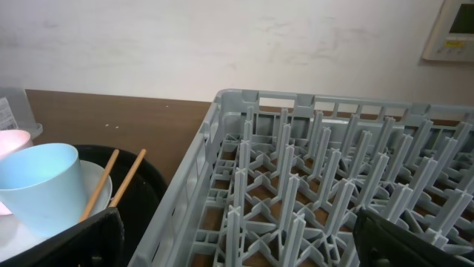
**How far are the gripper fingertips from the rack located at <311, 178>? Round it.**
My estimate: 29cm.

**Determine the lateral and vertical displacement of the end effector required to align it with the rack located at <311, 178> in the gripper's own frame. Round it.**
It's 11cm to the right and 14cm down in the gripper's frame.

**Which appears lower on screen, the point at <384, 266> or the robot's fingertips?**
In the photo, the point at <384, 266> appears lower than the robot's fingertips.

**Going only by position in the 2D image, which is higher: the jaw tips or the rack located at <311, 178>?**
In the 2D image, the rack located at <311, 178> appears higher than the jaw tips.

